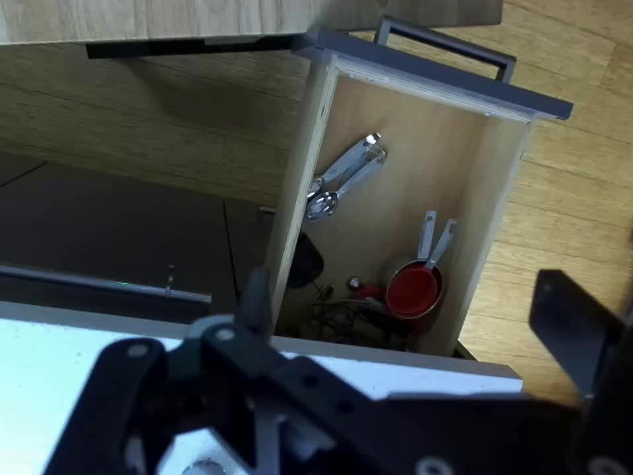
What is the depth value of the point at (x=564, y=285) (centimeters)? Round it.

about 14 cm

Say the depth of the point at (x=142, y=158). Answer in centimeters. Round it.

about 137 cm

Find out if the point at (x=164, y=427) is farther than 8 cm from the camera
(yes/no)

yes

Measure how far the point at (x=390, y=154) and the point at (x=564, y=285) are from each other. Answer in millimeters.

about 539 mm

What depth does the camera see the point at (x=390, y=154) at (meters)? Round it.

about 0.67 m

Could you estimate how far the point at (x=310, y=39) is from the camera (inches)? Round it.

about 20 in

